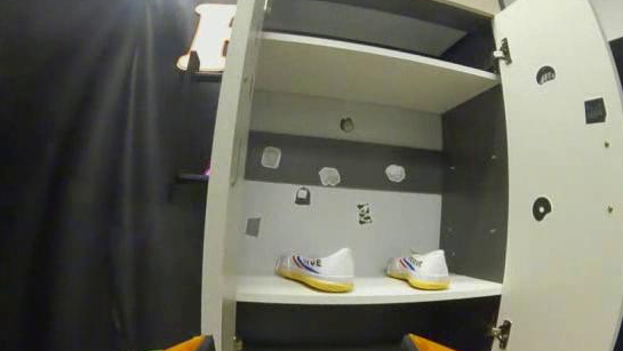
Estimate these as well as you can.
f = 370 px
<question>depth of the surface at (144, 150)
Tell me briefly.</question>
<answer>Measured from the camera, the surface at (144, 150) is 888 millimeters away.</answer>
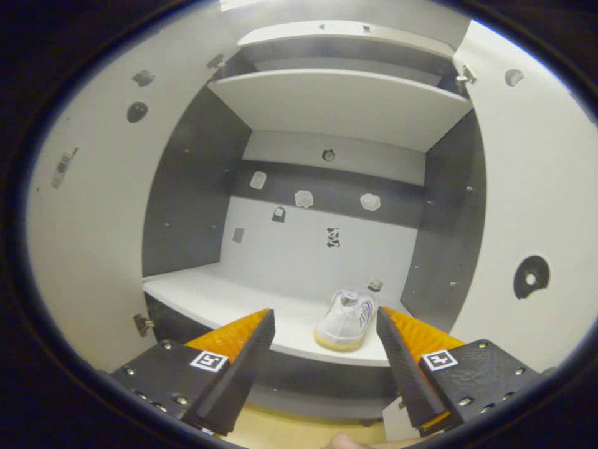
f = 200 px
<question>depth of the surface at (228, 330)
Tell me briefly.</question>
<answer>Measured from the camera, the surface at (228, 330) is 107 millimeters away.</answer>
